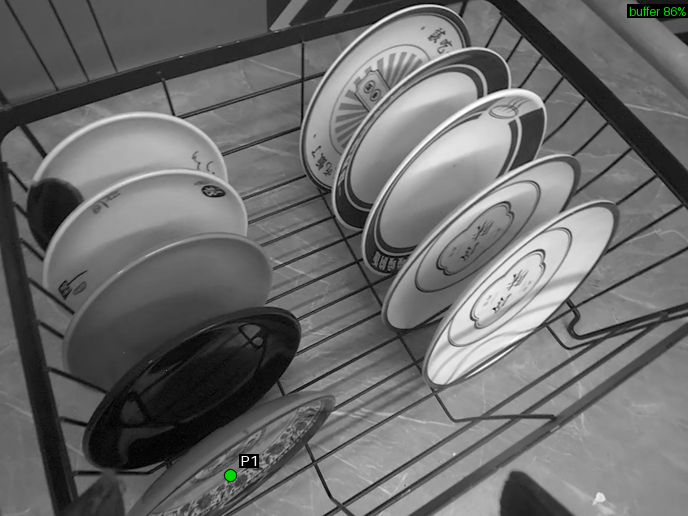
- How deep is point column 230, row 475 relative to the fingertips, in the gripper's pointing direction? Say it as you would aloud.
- Eleven centimetres.
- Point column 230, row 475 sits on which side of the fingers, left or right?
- Left.
